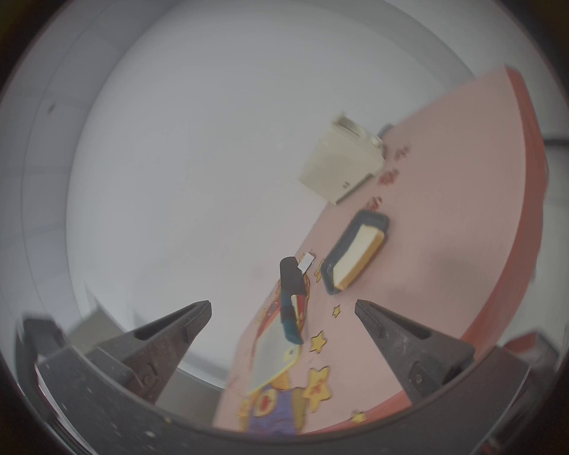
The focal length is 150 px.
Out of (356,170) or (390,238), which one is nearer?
(390,238)

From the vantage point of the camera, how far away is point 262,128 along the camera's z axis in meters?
0.579

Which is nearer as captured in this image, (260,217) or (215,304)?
(260,217)

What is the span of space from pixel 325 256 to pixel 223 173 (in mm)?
532

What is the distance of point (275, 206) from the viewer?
2.064ft

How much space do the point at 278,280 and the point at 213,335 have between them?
0.590 metres

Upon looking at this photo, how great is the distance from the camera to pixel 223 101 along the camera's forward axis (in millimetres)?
556

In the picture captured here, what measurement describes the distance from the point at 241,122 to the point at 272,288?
2.494 feet

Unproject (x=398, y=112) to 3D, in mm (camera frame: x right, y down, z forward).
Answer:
(553, -551, 522)

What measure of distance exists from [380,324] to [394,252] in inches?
5.60

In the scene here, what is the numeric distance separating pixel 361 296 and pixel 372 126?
28.31 inches

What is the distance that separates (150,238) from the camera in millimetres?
673

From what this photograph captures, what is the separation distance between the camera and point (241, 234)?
25.78 inches

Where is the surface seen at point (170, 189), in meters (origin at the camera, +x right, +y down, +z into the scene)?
(-0.548, -0.180, 0.629)

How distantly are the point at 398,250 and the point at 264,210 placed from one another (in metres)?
0.528

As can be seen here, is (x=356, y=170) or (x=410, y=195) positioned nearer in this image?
(x=410, y=195)

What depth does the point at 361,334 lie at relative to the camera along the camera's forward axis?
145 mm

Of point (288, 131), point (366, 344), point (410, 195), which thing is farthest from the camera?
point (288, 131)

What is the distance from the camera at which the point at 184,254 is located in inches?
26.83

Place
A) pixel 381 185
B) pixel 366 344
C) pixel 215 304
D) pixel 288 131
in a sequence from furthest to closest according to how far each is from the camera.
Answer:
pixel 215 304 → pixel 288 131 → pixel 381 185 → pixel 366 344

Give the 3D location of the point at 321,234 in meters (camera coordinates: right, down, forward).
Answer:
(0.120, 0.025, 0.483)

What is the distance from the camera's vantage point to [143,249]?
2.253 ft

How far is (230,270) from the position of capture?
68.5 centimetres
